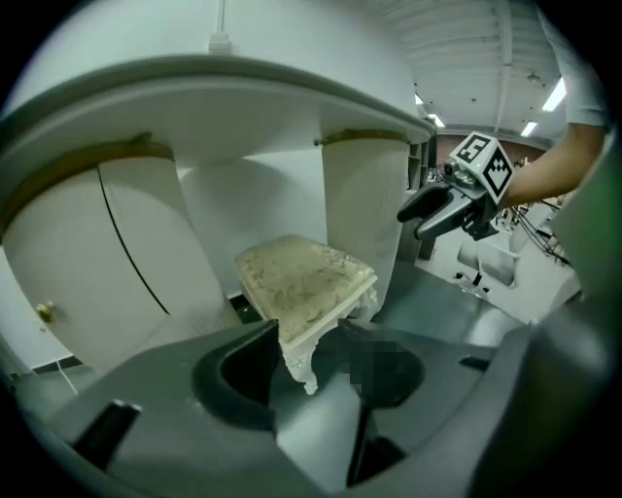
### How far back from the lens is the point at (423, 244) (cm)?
143.5 cm.

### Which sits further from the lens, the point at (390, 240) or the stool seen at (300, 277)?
The point at (390, 240).

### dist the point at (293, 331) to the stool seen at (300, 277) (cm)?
11.3 cm.

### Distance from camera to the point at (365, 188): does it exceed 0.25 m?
Yes.

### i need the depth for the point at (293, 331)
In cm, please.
21.5 cm.

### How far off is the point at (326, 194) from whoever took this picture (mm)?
466 mm.

